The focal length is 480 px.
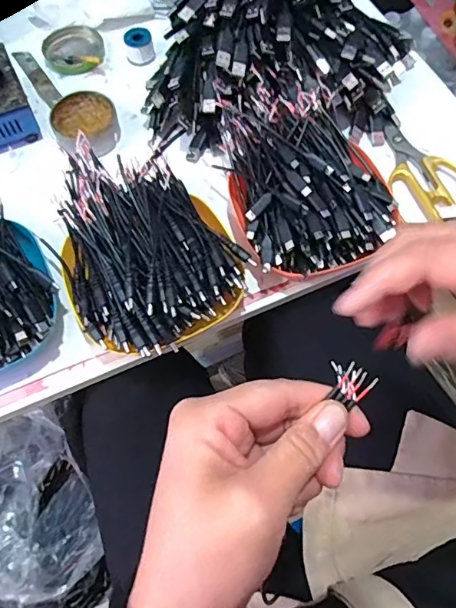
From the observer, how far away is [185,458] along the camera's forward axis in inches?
7.74

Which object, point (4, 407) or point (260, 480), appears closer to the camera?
point (260, 480)

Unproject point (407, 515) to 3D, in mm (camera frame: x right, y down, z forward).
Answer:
(146, 172, 392)

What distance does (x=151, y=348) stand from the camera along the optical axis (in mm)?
355

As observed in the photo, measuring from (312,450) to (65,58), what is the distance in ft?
1.713

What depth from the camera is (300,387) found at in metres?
0.224

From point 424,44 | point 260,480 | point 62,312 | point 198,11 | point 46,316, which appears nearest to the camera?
point 260,480

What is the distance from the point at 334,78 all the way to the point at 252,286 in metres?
0.215

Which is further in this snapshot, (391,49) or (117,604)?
(391,49)

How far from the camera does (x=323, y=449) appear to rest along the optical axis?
208mm

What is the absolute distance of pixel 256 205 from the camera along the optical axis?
1.299 feet

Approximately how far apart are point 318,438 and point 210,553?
0.064 m

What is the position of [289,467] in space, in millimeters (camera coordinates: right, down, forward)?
(25, 67, 196)

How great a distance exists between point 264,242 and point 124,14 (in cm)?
35.1

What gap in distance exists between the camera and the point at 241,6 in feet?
1.458

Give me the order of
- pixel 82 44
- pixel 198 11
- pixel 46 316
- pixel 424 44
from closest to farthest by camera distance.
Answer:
pixel 46 316 < pixel 198 11 < pixel 82 44 < pixel 424 44

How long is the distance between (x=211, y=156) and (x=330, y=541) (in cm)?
36.7

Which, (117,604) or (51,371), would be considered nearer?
(117,604)

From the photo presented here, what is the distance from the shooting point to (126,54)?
537mm

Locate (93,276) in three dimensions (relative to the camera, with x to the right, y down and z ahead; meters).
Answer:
(-0.104, -0.021, 0.374)

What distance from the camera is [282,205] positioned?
1.272 feet

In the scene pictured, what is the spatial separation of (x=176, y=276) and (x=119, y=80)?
0.284 meters

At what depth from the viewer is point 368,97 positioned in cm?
48.4
